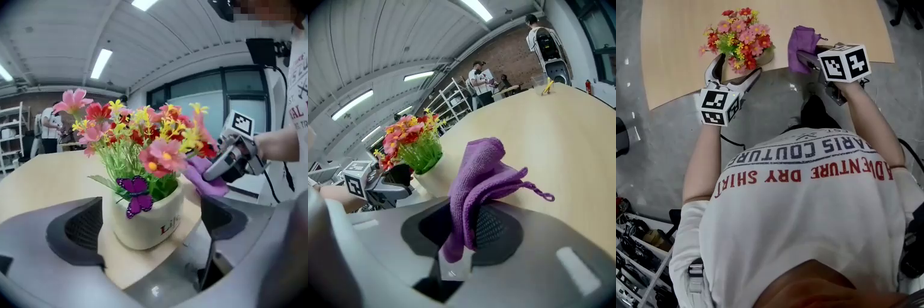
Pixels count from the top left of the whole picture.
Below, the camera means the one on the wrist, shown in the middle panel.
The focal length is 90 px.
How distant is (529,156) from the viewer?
18.6 cm

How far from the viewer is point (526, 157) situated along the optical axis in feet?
0.630

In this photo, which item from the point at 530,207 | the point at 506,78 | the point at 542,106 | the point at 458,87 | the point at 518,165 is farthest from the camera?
the point at 458,87

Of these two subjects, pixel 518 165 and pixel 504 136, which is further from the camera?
pixel 504 136

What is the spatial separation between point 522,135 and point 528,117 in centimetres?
13.3

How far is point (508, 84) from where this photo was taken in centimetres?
235.6

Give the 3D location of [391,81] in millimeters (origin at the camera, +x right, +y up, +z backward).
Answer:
(-2558, 2620, -2274)

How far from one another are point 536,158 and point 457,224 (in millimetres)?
205

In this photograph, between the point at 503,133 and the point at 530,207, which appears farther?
the point at 503,133

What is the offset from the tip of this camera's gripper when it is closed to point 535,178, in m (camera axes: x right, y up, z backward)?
(0.144, 0.003, -0.035)

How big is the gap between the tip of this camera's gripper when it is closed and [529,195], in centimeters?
12.4

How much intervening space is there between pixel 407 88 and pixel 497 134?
5.401 metres

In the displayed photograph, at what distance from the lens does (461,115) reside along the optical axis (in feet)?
16.296

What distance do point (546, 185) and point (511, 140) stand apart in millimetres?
185

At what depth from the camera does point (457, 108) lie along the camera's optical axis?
15.939ft

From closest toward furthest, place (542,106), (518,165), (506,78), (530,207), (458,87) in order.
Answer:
(530,207) → (518,165) → (542,106) → (506,78) → (458,87)

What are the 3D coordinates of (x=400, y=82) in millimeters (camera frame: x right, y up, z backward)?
(-2558, 2908, -2754)

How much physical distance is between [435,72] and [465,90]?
1.712 metres

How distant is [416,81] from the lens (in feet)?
11.355

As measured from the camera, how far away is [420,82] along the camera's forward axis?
386.7 cm

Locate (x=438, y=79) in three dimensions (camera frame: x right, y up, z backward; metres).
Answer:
(-1.323, 4.140, -4.178)

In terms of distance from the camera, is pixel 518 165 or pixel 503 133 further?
pixel 503 133

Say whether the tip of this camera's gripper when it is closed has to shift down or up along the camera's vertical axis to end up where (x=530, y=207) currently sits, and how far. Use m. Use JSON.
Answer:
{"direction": "down", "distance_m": 0.036}

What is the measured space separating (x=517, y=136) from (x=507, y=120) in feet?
0.577

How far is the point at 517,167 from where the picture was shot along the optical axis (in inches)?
7.36

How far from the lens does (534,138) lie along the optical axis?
0.215 m
